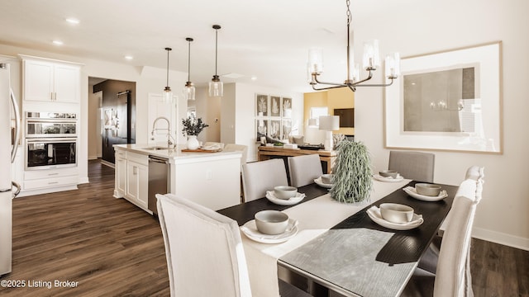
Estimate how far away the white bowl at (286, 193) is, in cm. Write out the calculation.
Endpoints: (273, 191), (297, 191)
True span: about 15.5 cm
Apparent span = 297 - 273 = 24 px
Focal length: about 270 px
Distance from the camera = focal length * true span / apparent span = 270 * 15.5 / 24 = 174.4 cm
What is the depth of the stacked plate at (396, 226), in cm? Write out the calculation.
Endpoints: (366, 211), (423, 222)
True span: about 28.3 cm
Apparent span = sqrt((423 - 366)^2 + (222 - 211)^2) = 58 px
Distance from the camera = focal length * true span / apparent span = 270 * 28.3 / 58 = 131.7 cm
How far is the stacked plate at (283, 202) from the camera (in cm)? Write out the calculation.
Endpoints: (265, 195), (304, 197)
True span: about 24.8 cm
Apparent span = sqrt((304 - 265)^2 + (197 - 195)^2) = 39 px
Distance from the camera = focal length * true span / apparent span = 270 * 24.8 / 39 = 171.7 cm
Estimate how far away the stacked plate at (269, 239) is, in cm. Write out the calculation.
Endpoints: (240, 231), (298, 229)
True span: about 24.8 cm
Apparent span = sqrt((298 - 240)^2 + (231 - 229)^2) = 58 px
Distance from the camera = focal length * true span / apparent span = 270 * 24.8 / 58 = 115.4 cm
